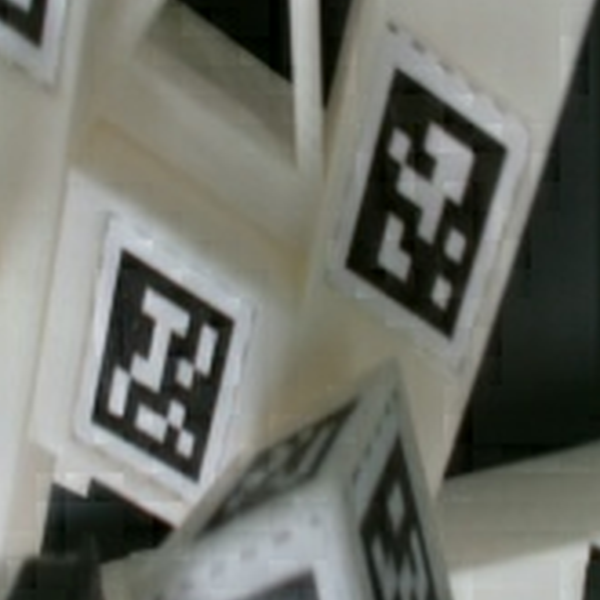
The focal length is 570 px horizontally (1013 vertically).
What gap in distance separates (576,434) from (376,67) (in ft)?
0.551

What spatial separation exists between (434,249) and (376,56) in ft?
0.064

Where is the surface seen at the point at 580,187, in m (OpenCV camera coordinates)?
(0.095, -0.021, 0.194)

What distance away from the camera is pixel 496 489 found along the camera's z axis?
216 mm

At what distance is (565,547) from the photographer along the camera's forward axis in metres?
0.196

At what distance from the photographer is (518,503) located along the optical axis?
21.0 cm

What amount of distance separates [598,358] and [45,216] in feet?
0.624

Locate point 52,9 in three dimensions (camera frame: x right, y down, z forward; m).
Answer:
(-0.036, -0.024, 0.084)

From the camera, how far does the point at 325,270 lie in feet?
0.299

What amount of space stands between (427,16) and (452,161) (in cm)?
1.3

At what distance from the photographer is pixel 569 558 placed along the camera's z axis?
19.5cm

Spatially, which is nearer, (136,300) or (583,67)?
(136,300)

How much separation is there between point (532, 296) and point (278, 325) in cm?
13.9

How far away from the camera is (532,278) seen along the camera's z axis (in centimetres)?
20.1

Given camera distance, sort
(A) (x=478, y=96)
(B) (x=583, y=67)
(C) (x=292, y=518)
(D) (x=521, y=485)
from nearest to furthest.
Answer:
(C) (x=292, y=518) < (A) (x=478, y=96) < (B) (x=583, y=67) < (D) (x=521, y=485)

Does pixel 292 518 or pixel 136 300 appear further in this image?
pixel 136 300

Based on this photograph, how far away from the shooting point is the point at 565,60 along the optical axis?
0.274ft

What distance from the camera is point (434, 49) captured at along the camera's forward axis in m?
0.084

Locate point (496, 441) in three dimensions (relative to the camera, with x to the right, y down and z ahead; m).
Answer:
(0.074, 0.030, 0.217)

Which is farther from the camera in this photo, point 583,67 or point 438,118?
point 583,67

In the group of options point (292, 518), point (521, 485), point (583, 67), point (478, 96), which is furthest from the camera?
point (521, 485)

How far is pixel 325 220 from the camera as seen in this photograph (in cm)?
9.0

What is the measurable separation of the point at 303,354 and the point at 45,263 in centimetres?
4.1
